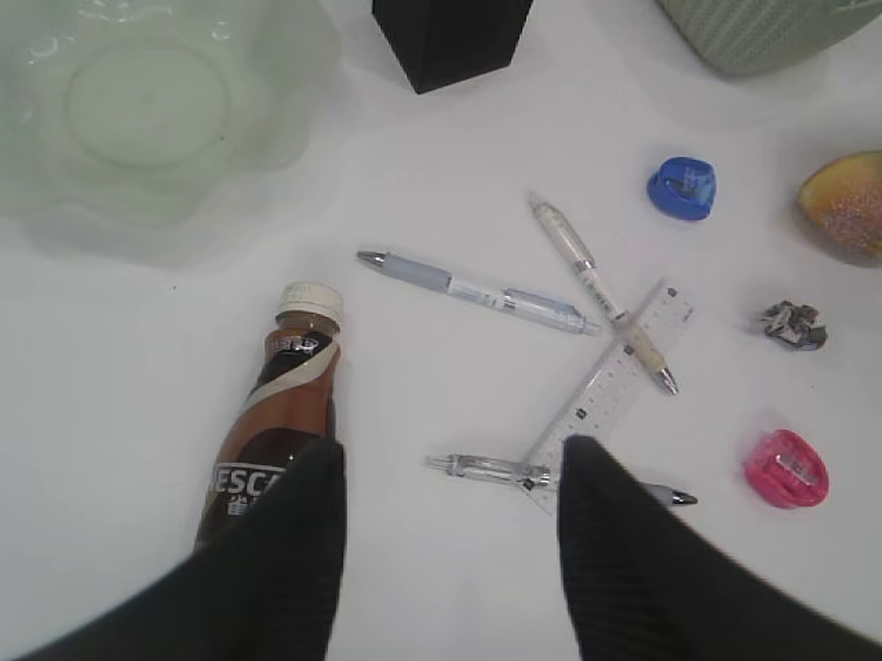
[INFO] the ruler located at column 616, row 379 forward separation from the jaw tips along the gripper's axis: 24.6 centimetres
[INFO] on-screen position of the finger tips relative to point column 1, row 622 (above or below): above
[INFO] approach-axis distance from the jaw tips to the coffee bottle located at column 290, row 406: 17.3 centimetres
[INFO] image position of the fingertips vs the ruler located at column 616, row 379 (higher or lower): lower
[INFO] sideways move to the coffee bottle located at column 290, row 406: left by 7.3 centimetres
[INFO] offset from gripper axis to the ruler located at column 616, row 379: right by 9.5 centimetres, down by 10.4 centimetres
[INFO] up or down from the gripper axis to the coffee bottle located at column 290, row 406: down
